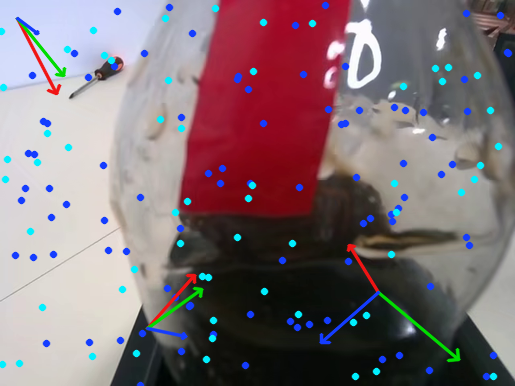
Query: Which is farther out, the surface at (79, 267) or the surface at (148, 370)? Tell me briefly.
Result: It would be the surface at (79, 267).
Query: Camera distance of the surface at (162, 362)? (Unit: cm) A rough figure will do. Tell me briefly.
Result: Maybe 6 cm.
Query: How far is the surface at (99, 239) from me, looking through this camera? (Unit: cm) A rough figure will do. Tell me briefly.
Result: That's 25 cm.
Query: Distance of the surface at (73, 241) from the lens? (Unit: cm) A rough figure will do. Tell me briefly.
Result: 25 cm or so.
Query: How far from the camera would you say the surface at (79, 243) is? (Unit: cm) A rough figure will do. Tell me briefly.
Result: Its depth is about 25 cm.
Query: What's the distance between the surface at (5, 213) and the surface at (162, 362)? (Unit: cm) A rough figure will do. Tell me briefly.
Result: It comes to 28 cm.
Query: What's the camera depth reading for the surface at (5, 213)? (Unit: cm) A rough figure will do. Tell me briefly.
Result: The depth is 26 cm.
